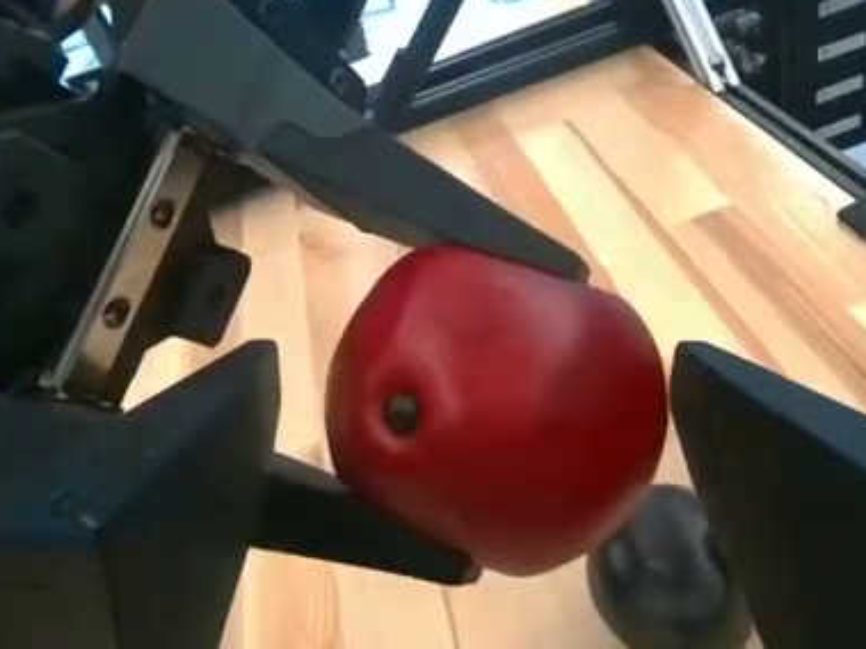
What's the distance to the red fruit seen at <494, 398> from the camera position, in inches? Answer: 3.9 in
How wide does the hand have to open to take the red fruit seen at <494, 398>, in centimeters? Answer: 5.0 cm
